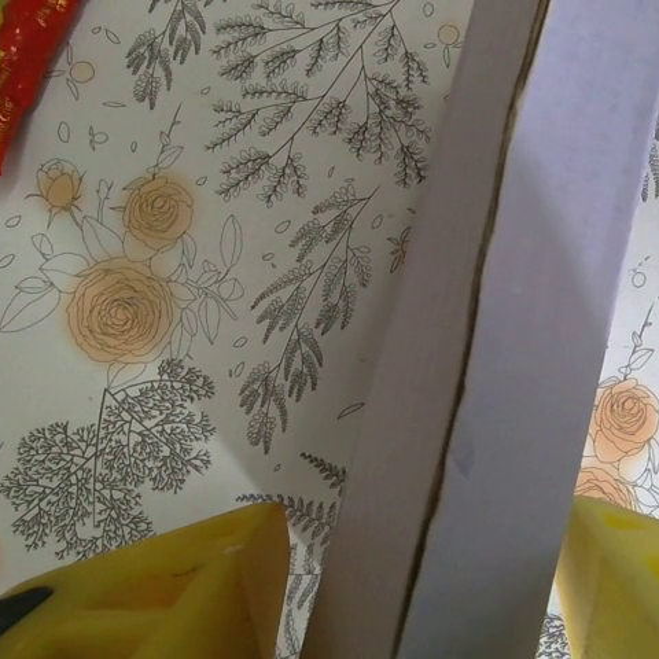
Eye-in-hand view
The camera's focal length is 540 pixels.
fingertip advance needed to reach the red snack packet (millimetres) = 147
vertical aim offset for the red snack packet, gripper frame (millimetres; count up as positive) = 71
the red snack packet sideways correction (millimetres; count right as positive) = -152
